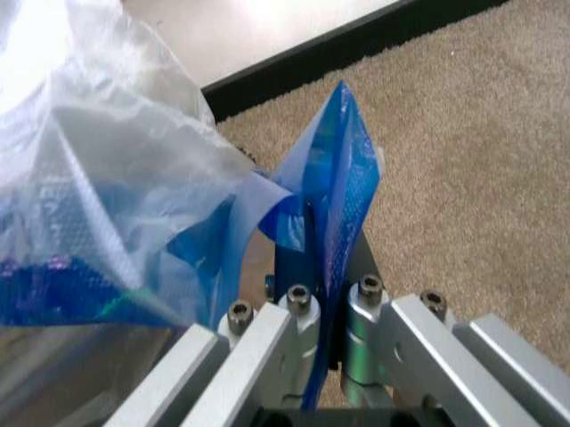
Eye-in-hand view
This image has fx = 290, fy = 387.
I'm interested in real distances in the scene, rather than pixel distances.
The spot at (x=385, y=155) and the spot at (x=405, y=188) are 4.3 cm apart.
Measured from the camera, the spot at (x=409, y=106) is 37.9 cm away.
The nearer to the camera, of the spot at (x=243, y=127) and the spot at (x=531, y=130), is the spot at (x=531, y=130).
